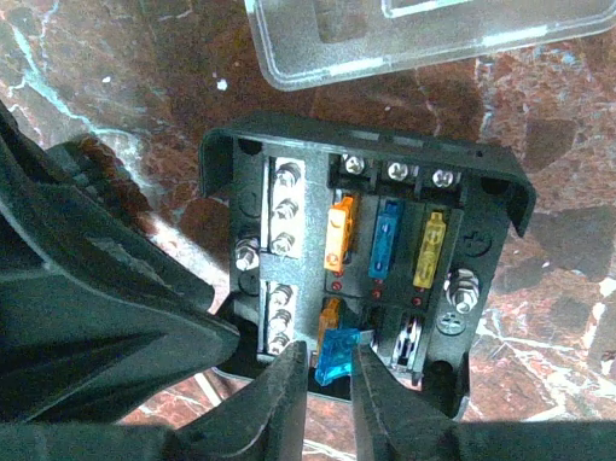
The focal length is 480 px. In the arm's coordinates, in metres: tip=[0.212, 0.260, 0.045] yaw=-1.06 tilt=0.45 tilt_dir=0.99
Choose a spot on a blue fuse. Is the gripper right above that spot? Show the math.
Blue fuse: at (335, 357)
Going straight down, the gripper lands at: (315, 347)
Offset right in the image ≈ 0.006 m
Offset up in the image ≈ -0.003 m
Image right, in the arm's axes = (cos(yaw), sin(yaw)) = (cos(-1.06), sin(-1.06)) = (0.489, -0.872)
Image up, in the arm's axes = (-sin(yaw), cos(yaw)) = (0.872, 0.489)
Move = offset right × image right + offset up × image up = 0.006 × (0.489, -0.872) + (-0.003) × (0.872, 0.489) = (0.000, -0.007) m
Goal = tip + move = (0.212, 0.260) + (0.000, -0.007) = (0.212, 0.253) m
Length of the move = √(0.000² + (-0.007)²) = 0.007 m
Lined up (within 0.02 m)? 0.007 < 0.02, so yes
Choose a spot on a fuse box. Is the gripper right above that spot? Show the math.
Fuse box: at (359, 139)
Going straight down, the gripper lands at: (315, 347)
Offset right in the image ≈ 0.012 m
Offset up in the image ≈ 0.063 m
Image right, in the arm's axes = (cos(yaw), sin(yaw)) = (cos(-1.06), sin(-1.06)) = (0.489, -0.872)
Image up, in the arm's axes = (-sin(yaw), cos(yaw)) = (0.872, 0.489)
Move = offset right × image right + offset up × image up = 0.012 × (0.489, -0.872) + 0.063 × (0.872, 0.489) = (0.061, 0.020) m
Goal = tip + move = (0.212, 0.260) + (0.061, 0.020) = (0.273, 0.280) m
Length of the move = √(0.061² + 0.020²) = 0.064 m
Lined up (within 0.02 m)? 0.064 ≥ 0.02, so no
